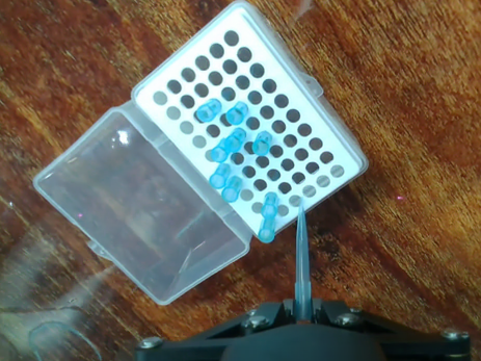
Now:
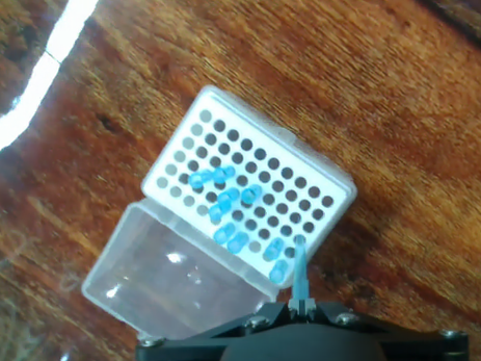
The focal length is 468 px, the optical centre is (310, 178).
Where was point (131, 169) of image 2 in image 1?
[108, 54]
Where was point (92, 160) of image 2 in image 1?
[62, 30]
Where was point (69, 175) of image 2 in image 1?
[29, 39]
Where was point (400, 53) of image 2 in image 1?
[447, 16]
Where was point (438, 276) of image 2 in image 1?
[404, 249]
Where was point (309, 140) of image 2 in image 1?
[319, 82]
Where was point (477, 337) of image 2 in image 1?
[419, 310]
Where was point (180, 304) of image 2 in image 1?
[133, 214]
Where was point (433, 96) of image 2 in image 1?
[464, 74]
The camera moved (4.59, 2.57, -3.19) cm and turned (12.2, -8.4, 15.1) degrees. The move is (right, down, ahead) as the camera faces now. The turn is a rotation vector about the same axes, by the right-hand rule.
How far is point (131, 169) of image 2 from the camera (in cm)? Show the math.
Same point in image 1: (108, 54)
Lens distortion: small
Without the rotation = (108, 54) rotated by (-12.2, 8.4, -15.1) degrees = (177, 203)
Shift in x = 177 - 131 = 46 px
Pixels from centre = 177 - 310 = -133 px
Depth = (focal length · move right - pixels from centre · move ahead) / shift = (468 · 4.59 - (-133) · (-3.19)) / 46 = (2148.12 - 424.27) / 46 = 1723.85 / 46 = 37.5 cm
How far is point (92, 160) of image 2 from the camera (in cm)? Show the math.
Same point in image 1: (62, 30)
Lens distortion: small
Without the rotation = (62, 30) rotated by (-12.2, 8.4, -15.1) degrees = (135, 193)
Shift in x = 135 - 92 = 43 px
Pixels from centre = 135 - 310 = -175 px
Depth = (focal length · move right - pixels from centre · move ahead) / shift = (468 · 4.59 - (-175) · (-3.19)) / 43 = (2148.12 - 558.25) / 43 = 1589.87 / 43 = 37.0 cm
